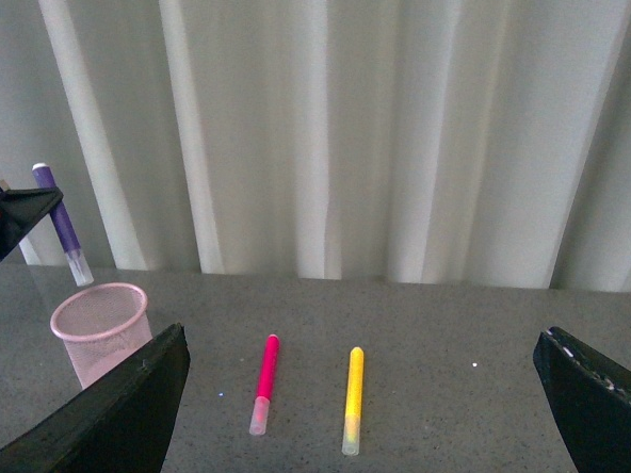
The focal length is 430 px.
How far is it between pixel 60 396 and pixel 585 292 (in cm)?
68.8

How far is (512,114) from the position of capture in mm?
532

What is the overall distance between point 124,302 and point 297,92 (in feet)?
1.065

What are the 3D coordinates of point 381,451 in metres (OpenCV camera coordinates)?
(0.061, 0.199, 0.387)

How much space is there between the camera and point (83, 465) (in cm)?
6.4

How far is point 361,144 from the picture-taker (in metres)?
0.575

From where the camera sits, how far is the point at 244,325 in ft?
1.806

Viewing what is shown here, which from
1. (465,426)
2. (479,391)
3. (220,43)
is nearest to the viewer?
(465,426)

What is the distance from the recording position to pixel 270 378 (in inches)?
18.05

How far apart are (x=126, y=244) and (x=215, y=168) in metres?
0.204

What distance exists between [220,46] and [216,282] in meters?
0.326

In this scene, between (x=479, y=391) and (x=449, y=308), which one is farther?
(x=449, y=308)

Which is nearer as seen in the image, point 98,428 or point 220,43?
point 98,428

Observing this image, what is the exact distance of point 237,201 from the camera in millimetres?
622

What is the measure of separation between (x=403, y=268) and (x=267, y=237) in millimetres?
219

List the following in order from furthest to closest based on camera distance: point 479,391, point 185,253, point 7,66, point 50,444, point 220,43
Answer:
point 185,253 > point 7,66 > point 220,43 > point 479,391 > point 50,444

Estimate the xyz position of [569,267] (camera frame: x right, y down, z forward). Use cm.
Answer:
(38.3, 4.7, 63.0)

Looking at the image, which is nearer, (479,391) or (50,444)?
(50,444)

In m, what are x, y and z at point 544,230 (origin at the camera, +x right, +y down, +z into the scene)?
(0.310, -0.008, 0.570)

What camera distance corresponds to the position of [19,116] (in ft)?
1.939

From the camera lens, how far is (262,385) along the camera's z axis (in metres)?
0.448

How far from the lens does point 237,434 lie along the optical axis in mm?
406

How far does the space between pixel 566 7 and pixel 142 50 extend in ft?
1.663
